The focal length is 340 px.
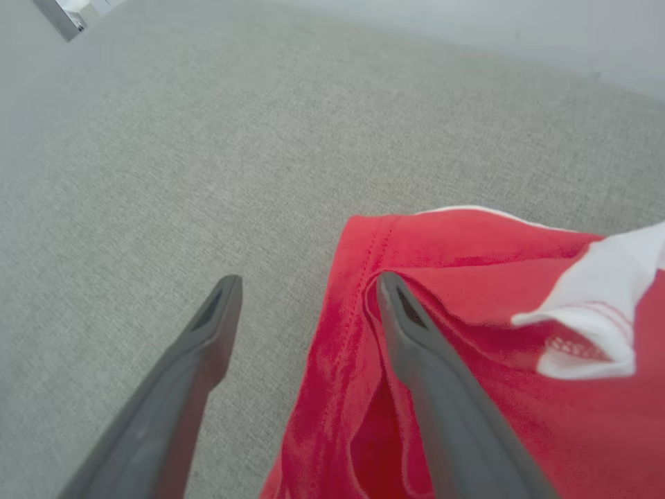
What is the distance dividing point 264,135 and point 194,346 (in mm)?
207

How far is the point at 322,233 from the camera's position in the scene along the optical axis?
20.8cm

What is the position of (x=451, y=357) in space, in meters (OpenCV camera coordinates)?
(0.027, 0.025, 0.077)

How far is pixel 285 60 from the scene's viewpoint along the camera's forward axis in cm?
29.8

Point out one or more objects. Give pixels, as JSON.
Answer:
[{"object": "red cloth", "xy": [501, 388]}]

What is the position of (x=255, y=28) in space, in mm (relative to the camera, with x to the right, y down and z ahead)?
(-73, -209, 332)

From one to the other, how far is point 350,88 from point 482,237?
17.9 cm

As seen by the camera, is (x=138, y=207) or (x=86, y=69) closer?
(x=138, y=207)

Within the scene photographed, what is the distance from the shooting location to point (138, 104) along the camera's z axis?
299 mm

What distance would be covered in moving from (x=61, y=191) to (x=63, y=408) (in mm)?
171

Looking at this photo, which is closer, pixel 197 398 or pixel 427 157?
pixel 197 398

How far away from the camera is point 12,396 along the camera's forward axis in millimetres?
203

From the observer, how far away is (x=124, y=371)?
191 millimetres

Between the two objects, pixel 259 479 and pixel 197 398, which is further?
pixel 259 479

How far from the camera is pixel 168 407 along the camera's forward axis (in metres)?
0.062

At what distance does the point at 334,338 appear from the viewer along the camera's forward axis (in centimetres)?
14.1

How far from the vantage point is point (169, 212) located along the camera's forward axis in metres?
0.233

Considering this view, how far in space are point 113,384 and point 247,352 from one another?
8.6 cm
